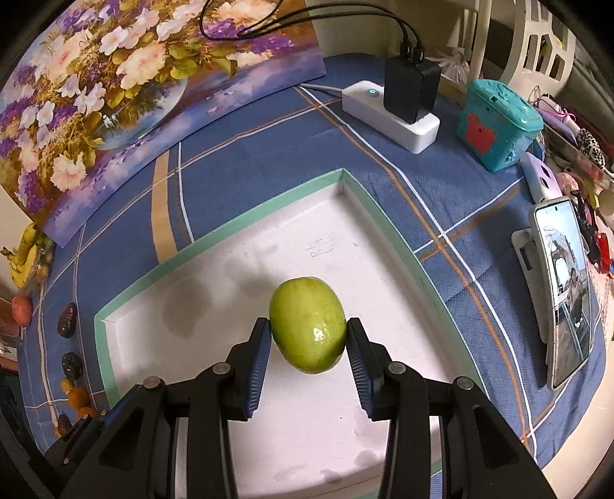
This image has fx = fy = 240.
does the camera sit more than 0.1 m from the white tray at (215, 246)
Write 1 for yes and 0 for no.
1
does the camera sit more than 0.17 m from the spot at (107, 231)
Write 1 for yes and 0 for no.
1
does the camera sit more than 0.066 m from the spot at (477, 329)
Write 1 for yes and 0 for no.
1
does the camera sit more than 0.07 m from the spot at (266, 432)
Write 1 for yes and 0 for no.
1
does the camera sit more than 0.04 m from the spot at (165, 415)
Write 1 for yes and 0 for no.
1
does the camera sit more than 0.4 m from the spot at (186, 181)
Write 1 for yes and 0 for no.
0
